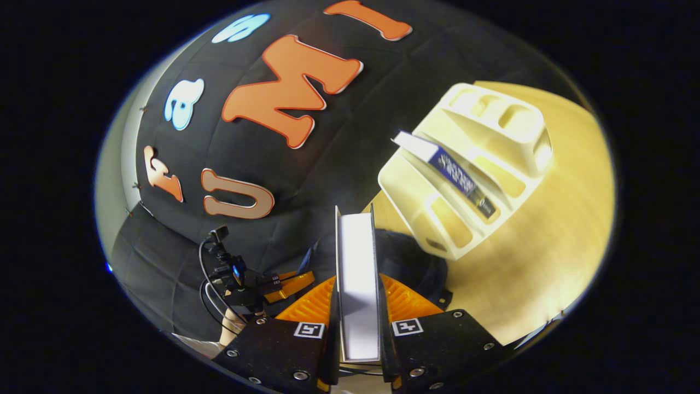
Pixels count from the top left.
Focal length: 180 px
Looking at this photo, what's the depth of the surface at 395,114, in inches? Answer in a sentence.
From the viewpoint of this photo, the surface at 395,114 is 19.0 in away.

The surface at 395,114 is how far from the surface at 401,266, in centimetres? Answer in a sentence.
The straight-line distance between the surface at 401,266 and the surface at 395,114 is 49.5 cm.

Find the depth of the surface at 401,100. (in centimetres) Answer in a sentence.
From where the picture was taken, the surface at 401,100 is about 45.2 cm away.

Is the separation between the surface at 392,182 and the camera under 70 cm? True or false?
True.

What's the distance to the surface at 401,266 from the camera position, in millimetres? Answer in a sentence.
In this image, the depth of the surface at 401,266 is roughly 345 mm.

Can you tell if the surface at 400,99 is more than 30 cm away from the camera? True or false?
True.

